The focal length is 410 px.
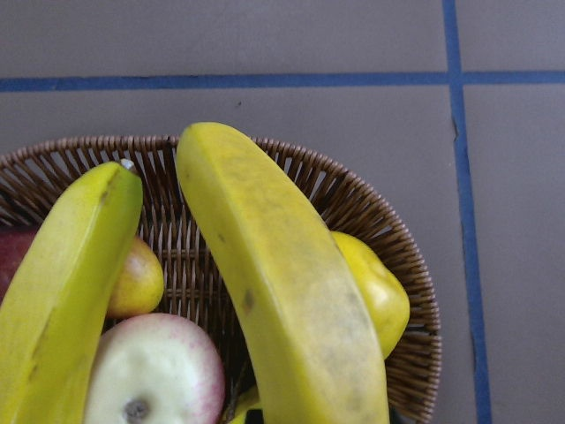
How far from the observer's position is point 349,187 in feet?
0.796

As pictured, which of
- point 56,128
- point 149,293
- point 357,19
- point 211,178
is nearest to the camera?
point 211,178

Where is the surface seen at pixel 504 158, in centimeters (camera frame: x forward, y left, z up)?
(29.3, -15.9, 3.7)

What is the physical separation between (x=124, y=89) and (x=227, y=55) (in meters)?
0.076

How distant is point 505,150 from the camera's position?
29.4 cm

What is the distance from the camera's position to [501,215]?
288mm

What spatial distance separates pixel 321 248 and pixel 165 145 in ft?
0.458

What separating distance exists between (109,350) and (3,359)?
0.045 m

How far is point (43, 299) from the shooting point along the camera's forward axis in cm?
16.6

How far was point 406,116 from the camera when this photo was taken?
29.3cm

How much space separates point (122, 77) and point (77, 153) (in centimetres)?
7.8

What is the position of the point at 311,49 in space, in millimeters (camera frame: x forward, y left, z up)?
(297, -20, 117)

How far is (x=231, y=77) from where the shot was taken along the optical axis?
29.1cm

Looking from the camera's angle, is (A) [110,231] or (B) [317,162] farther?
(B) [317,162]

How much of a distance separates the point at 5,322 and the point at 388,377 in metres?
0.203

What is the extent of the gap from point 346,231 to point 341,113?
0.089 meters

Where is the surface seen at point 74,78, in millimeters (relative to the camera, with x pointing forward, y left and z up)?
(286, 147, 93)

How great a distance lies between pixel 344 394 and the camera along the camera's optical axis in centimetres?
11.0

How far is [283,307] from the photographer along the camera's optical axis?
0.120 meters

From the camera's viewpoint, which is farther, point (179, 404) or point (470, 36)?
point (470, 36)

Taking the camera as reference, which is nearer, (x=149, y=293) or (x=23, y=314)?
(x=23, y=314)

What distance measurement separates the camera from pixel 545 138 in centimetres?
29.6

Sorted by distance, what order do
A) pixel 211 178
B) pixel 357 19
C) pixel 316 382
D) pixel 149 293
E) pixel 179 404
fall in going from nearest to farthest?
pixel 316 382
pixel 211 178
pixel 179 404
pixel 149 293
pixel 357 19
